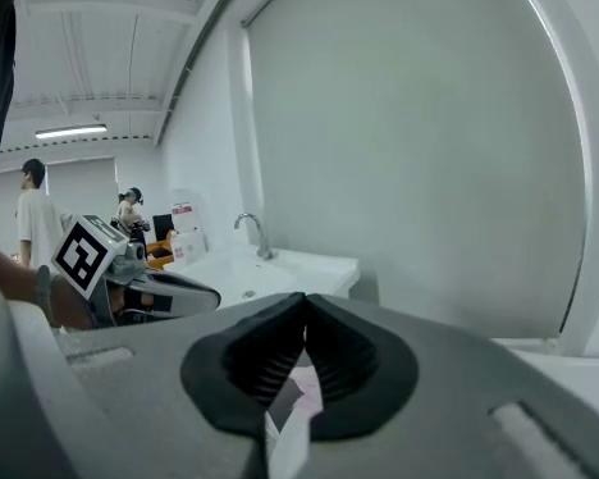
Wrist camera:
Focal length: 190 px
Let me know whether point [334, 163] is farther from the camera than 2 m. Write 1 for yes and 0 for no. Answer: 0
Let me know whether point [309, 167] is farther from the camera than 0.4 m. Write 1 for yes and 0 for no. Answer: 1
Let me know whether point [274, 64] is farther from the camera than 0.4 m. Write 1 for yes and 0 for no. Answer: 1
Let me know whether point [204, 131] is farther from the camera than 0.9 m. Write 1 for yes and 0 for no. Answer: 1
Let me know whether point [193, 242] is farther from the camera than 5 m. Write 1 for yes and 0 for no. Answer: 0
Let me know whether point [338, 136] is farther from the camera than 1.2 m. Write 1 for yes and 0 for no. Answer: 0
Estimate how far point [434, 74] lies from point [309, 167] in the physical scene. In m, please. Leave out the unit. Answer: 0.716
